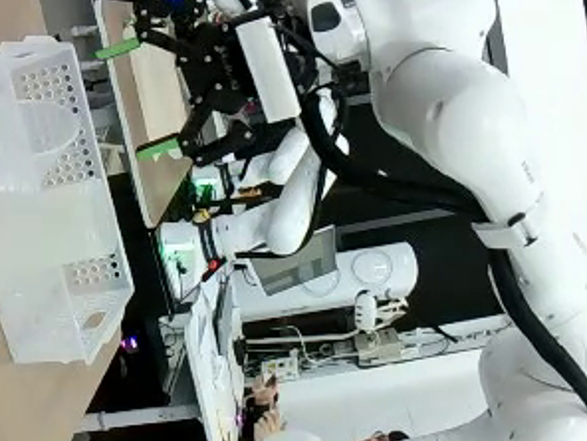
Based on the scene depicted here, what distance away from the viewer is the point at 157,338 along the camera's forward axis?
2500 mm

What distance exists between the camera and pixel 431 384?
4.63 m

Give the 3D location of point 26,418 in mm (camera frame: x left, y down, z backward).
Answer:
(242, 180, -607)

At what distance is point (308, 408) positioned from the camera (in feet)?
15.17

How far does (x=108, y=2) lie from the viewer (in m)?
1.75

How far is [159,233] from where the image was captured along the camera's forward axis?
191.0 cm

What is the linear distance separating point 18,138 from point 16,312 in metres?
0.15

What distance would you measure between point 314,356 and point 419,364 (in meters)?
0.74

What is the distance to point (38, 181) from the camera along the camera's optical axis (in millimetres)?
574

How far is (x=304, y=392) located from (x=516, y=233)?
172.84 inches

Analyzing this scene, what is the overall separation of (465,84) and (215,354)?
1857 mm

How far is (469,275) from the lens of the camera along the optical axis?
491.0 cm

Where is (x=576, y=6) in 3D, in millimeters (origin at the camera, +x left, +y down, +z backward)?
(-1814, -1358, -4214)

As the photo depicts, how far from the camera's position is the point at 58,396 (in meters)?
0.69

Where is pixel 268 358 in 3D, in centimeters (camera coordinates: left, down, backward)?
(16.6, 96.3, -497.0)

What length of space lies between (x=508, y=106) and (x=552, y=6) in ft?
13.62

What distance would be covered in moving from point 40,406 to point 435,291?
4.48 meters

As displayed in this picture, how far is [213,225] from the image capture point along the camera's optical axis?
200.8 centimetres
